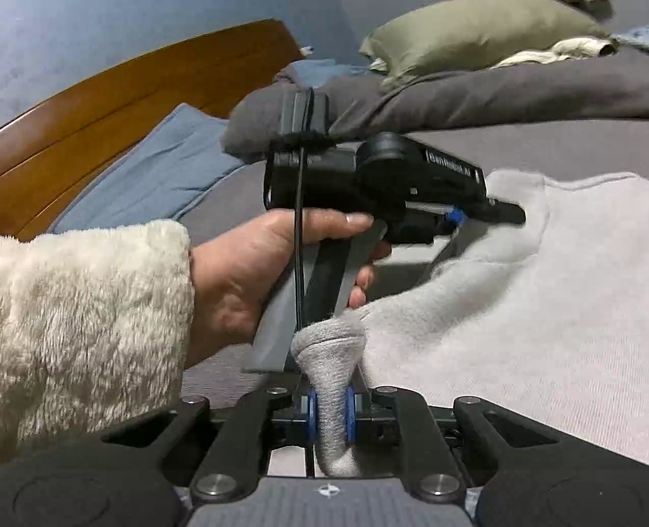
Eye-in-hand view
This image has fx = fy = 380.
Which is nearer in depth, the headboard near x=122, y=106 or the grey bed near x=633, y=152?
grey bed

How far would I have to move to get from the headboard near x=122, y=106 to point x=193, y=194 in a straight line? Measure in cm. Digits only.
61.4

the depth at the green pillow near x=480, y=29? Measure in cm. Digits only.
78.7

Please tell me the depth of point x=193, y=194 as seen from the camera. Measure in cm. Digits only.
114.1

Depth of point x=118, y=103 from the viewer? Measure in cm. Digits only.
129.3

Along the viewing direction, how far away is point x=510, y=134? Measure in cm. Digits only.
64.0

